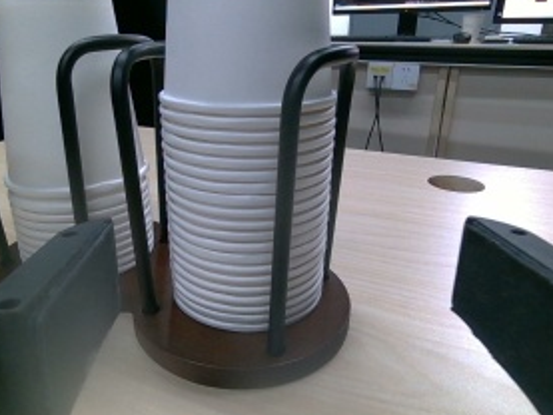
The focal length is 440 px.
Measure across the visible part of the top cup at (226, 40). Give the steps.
Actual size ≈ 6.0 cm
Endpoints: (166, 40), (328, 40)
Apparent size = 328 − 166 = 162 px
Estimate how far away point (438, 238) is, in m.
0.301
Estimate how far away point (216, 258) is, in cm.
17.8
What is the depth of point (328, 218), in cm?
21.1
